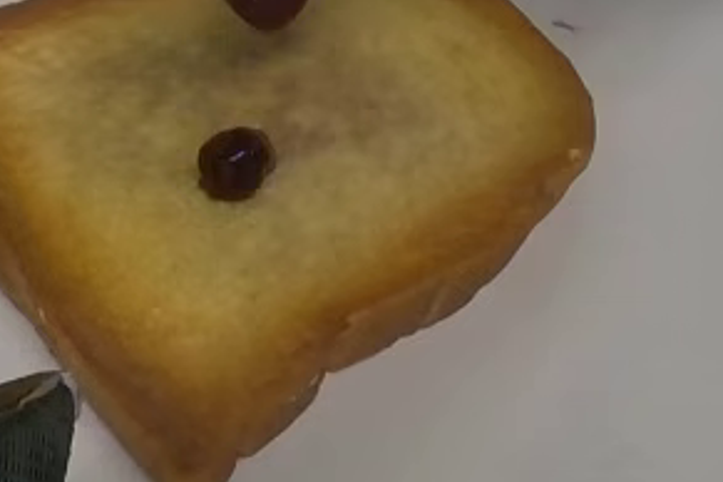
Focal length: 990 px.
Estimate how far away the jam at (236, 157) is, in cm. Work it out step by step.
Actual span ≈ 1.4 cm
Edges: (236, 127), (236, 200)
Apparent span = 200 - 127 = 73 px
Distance from the camera = focal length · actual span / apparent span = 990 · 1.4 / 73 = 19.0 cm
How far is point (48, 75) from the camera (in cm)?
20.0
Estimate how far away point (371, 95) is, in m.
0.212
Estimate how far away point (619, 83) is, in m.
0.254
